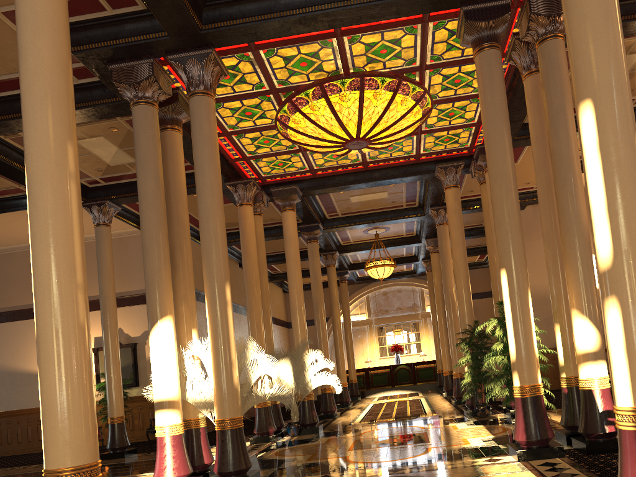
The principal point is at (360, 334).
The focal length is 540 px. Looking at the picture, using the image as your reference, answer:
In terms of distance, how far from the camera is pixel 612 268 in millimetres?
3508

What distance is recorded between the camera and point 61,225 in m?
3.84

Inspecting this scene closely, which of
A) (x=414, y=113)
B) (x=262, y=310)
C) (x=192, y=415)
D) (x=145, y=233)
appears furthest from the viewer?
(x=262, y=310)

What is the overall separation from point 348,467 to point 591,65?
5.68m

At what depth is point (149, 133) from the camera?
24.4ft

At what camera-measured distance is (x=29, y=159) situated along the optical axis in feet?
12.6

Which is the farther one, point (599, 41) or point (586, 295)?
point (586, 295)

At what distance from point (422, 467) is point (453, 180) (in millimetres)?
7877

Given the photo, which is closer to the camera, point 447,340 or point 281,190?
point 281,190

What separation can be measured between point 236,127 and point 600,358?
25.3 feet

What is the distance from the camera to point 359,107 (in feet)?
30.2

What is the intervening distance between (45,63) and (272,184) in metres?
9.63

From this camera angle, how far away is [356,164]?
1270cm

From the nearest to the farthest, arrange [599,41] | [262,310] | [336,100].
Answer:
[599,41] → [336,100] → [262,310]

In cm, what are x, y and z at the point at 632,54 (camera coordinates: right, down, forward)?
(462, -482, 930)

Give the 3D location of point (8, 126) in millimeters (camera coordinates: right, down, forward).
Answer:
(-5720, -3356, 8698)

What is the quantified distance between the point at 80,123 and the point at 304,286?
19.4 meters

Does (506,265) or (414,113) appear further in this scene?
(414,113)

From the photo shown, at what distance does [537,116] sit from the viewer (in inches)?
308

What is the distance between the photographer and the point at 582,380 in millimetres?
6832

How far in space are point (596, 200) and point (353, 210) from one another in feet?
43.9

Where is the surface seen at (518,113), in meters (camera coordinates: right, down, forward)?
(2.99, -4.26, 10.38)

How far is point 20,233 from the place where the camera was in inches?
608
